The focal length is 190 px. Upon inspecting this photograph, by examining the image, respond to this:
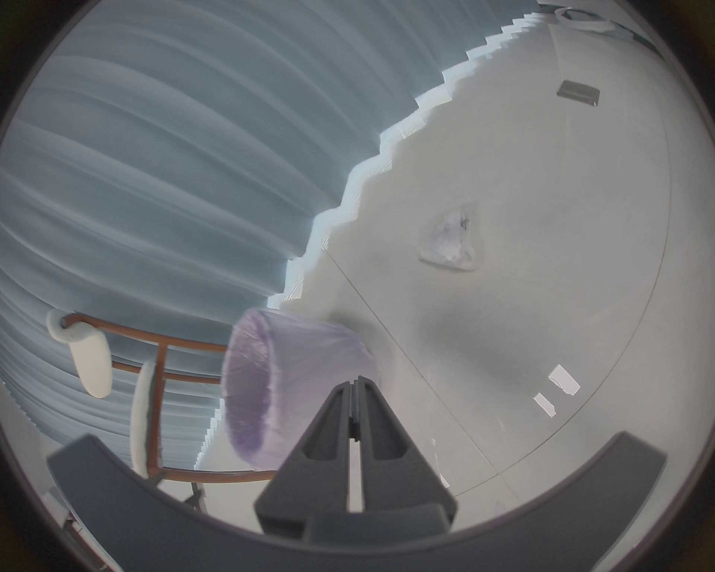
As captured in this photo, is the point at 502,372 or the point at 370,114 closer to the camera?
the point at 502,372

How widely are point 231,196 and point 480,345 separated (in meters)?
0.661

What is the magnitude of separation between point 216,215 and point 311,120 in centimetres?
38.8

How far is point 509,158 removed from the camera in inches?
11.00

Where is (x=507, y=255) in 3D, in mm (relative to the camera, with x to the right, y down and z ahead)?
(246, -50, 262)

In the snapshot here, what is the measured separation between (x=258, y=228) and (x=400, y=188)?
422 millimetres

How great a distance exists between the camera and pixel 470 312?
11.18 inches

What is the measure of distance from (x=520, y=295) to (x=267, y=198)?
654mm

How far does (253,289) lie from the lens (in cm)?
72.2

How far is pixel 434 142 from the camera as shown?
16.71 inches

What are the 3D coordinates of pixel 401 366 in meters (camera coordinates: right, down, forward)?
(0.085, 0.150, 0.340)

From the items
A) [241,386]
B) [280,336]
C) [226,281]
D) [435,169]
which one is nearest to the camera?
[280,336]

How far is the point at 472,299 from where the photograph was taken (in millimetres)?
288

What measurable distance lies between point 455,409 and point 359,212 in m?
0.533

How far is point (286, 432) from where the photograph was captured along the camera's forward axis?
17.6 centimetres

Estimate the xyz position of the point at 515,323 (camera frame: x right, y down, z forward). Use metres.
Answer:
(0.235, 0.056, 0.231)

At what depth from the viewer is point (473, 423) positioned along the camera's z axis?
22.6 cm

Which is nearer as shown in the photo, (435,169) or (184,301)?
(435,169)

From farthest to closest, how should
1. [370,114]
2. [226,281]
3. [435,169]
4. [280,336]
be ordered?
1. [226,281]
2. [370,114]
3. [435,169]
4. [280,336]

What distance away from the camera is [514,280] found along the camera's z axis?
0.247 m

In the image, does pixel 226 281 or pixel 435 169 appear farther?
pixel 226 281

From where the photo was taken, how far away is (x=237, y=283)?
2.215 ft

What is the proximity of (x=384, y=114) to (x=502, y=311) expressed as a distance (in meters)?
0.679
